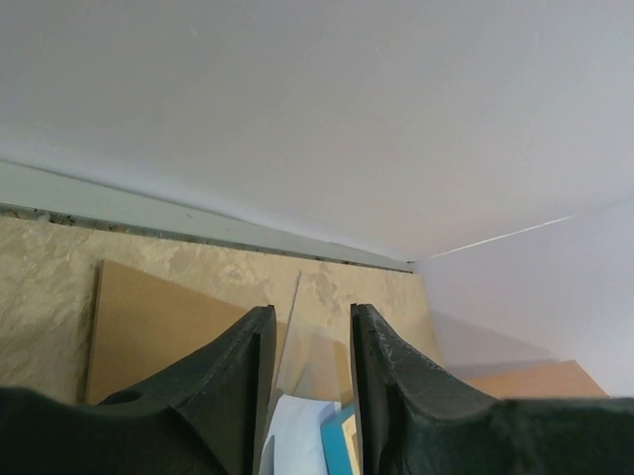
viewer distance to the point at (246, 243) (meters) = 0.372
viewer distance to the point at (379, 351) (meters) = 0.097
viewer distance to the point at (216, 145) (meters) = 0.245
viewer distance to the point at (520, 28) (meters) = 0.206
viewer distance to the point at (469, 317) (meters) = 1.014
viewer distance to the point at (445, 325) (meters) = 1.034
